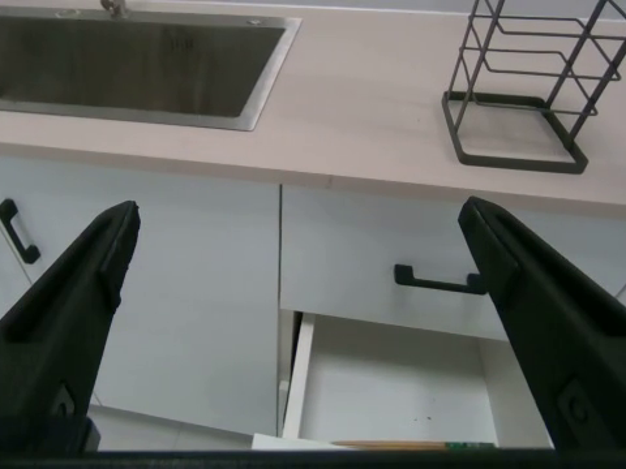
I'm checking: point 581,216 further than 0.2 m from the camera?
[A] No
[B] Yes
[B] Yes

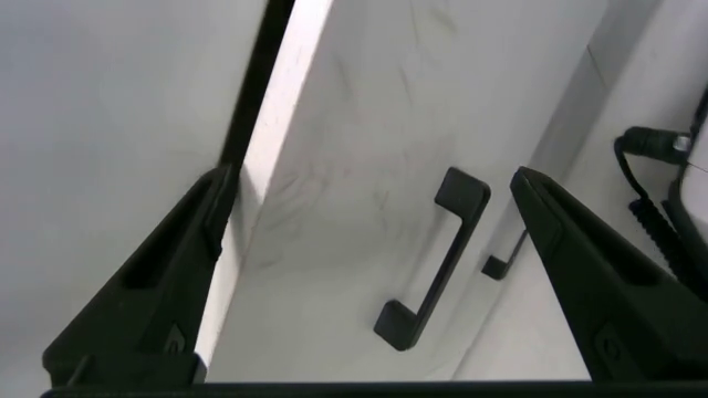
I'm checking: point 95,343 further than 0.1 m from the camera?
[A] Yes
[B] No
[B] No

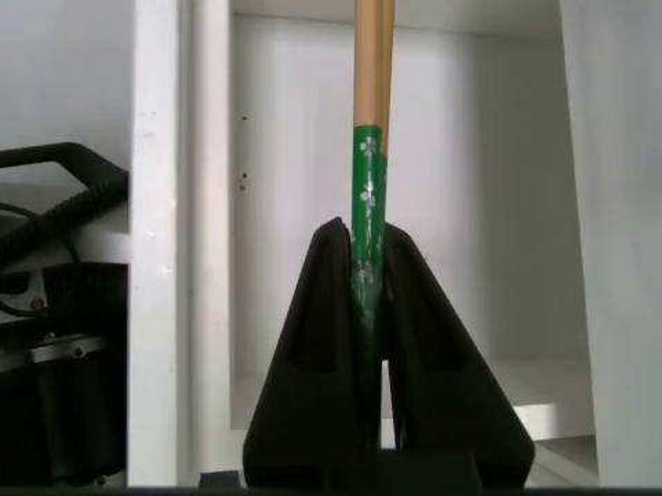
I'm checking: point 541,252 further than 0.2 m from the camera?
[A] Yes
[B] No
[A] Yes

